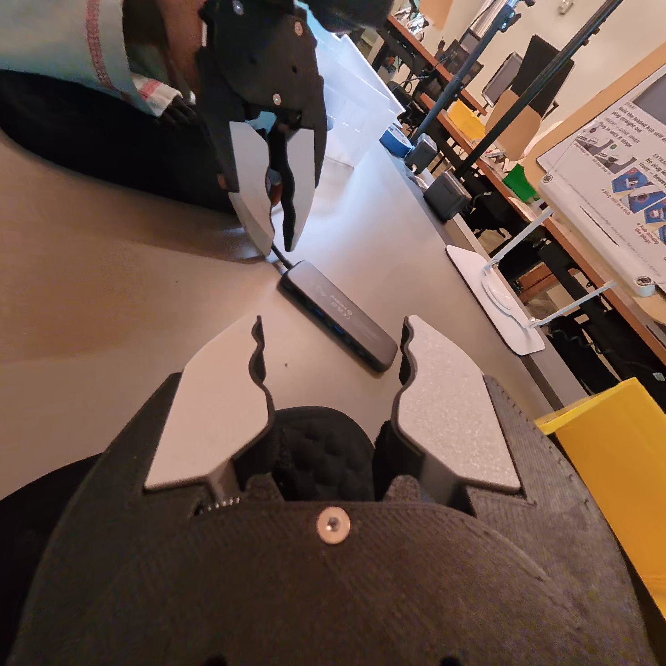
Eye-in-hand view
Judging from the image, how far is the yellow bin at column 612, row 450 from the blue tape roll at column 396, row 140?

~66.4 cm

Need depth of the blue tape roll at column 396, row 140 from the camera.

~62.5 cm

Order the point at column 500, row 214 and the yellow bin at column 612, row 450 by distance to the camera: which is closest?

The yellow bin at column 612, row 450

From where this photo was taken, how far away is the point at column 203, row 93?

~16.1 cm

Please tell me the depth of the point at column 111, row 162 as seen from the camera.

~18.7 cm

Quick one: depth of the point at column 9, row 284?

~13.5 cm

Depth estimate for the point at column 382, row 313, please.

~29.3 cm

